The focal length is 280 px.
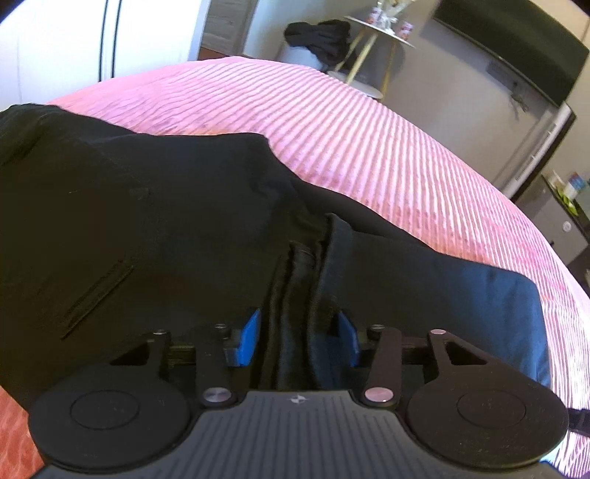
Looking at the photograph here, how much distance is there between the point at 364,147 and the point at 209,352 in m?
0.366

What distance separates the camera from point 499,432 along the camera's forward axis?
3.9 cm

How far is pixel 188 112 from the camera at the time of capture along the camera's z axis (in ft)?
0.991

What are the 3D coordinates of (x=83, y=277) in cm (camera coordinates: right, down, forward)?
(-12.8, 1.4, 12.9)

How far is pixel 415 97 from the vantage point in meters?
1.559

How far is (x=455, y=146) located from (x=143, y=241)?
1993mm

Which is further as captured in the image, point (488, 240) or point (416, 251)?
point (488, 240)

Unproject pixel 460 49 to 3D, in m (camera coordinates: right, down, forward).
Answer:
(1.051, -1.319, 1.190)

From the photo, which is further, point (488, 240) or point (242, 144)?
point (488, 240)

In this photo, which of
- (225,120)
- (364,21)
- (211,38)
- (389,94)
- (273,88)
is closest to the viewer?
(225,120)

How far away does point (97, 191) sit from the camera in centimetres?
15.9

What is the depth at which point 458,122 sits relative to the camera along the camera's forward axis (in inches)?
58.61

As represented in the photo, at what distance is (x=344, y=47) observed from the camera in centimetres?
144.6

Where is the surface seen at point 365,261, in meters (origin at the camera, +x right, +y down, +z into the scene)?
(0.049, 0.005, 0.197)

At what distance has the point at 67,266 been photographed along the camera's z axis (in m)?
0.126

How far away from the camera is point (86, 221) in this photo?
146mm

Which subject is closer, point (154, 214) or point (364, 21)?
point (154, 214)

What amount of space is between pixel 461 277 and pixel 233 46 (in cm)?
278.4

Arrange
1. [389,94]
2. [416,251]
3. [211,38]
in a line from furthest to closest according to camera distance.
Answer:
[211,38] → [389,94] → [416,251]

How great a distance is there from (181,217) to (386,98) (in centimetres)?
196.5

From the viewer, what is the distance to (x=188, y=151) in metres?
0.220

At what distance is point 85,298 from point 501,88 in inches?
82.17

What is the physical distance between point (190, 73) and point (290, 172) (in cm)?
33.5
